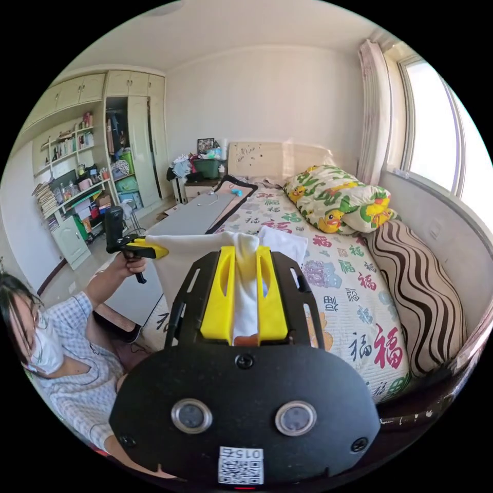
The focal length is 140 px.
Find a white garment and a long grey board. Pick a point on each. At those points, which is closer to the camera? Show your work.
White garment: pixel (295, 247), depth ≈ 74.7 cm
Long grey board: pixel (192, 218), depth ≈ 111.9 cm
Comparison: 74.7 < 111.9
Answer: white garment
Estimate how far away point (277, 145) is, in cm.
184.9
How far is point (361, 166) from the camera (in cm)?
126.2
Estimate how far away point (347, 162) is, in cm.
165.9
